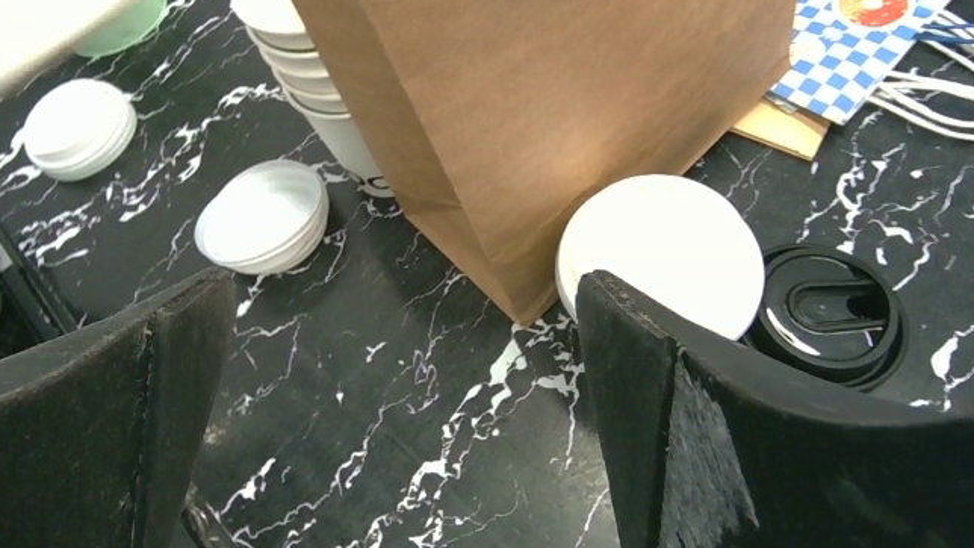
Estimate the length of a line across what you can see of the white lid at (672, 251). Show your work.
True span ≈ 8.7 cm
Opposite edges: (564, 232), (762, 268)
Apparent span = √((762 - 564)² + (268 - 232)²) = 201 px
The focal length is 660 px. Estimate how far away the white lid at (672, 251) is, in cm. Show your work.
Depth = focal length × true span / apparent span = 660 × 8.7 / 201 = 28.6 cm
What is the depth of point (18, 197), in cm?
54.3
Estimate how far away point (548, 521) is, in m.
0.349
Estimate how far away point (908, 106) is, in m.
0.431
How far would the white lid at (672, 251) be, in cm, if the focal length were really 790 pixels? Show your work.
Depth = focal length × true span / apparent span = 790 × 8.7 / 201 = 34.2 cm
